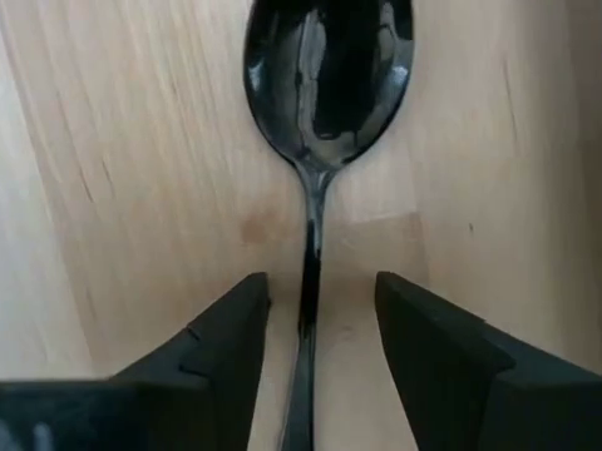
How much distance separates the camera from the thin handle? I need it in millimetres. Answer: 105 mm.
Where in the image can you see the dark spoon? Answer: <325, 75>
